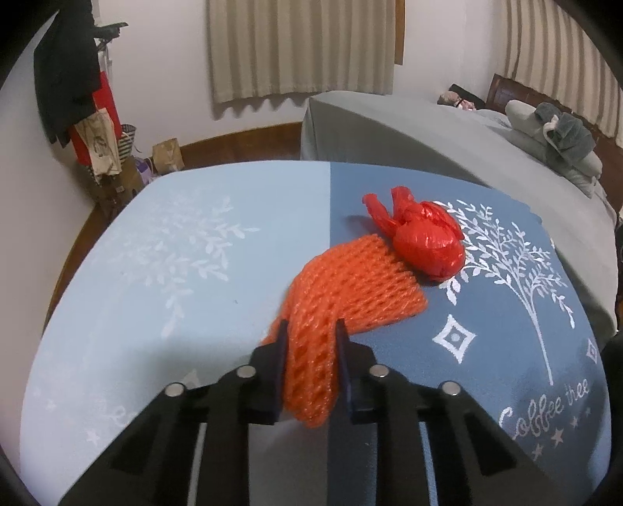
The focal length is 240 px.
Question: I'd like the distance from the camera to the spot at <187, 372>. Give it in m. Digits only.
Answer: 0.114

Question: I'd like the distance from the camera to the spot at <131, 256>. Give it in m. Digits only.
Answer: 0.177

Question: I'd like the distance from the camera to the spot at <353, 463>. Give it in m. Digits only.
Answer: 0.084

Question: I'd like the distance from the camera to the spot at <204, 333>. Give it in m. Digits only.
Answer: 0.132

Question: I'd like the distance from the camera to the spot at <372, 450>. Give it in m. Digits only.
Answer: 0.088

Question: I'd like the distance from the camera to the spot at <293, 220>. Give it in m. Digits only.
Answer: 0.204

